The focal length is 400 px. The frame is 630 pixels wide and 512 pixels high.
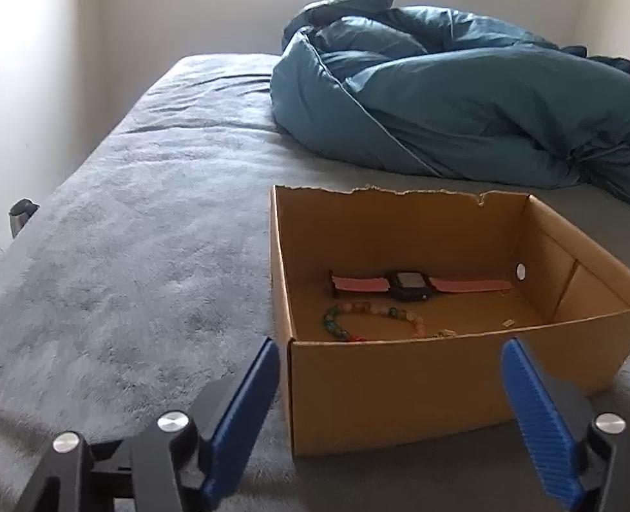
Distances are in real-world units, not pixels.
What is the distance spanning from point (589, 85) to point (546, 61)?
11.1cm

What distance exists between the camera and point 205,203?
536mm

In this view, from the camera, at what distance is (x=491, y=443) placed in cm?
25.9

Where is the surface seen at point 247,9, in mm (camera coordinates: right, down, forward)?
(-386, -1195, 1679)

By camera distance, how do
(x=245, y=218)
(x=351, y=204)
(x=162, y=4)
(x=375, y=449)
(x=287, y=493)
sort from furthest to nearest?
(x=162, y=4) → (x=245, y=218) → (x=351, y=204) → (x=375, y=449) → (x=287, y=493)

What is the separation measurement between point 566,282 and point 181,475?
0.400m

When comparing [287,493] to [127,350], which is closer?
[287,493]

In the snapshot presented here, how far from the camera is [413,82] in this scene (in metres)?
0.650

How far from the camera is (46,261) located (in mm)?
409

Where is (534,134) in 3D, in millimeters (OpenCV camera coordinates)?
(420, -240, 665)

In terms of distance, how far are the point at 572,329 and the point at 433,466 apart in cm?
13.7

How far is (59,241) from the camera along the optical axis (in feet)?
1.457

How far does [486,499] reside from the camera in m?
0.220

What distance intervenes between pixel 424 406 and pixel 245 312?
7.83 inches

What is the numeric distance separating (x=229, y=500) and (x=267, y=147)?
641mm

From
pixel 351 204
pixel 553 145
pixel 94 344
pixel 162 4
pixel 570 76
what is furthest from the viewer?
pixel 162 4

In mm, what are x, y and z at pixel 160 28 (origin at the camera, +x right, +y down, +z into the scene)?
(-834, -1120, 1670)

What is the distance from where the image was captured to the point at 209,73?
1077 mm

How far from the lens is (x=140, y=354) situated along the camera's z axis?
12.47 inches

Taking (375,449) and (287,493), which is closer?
(287,493)

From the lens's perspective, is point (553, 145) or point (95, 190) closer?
point (95, 190)

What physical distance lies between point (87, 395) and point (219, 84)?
36.29 inches

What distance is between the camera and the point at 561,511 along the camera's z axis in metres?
0.200
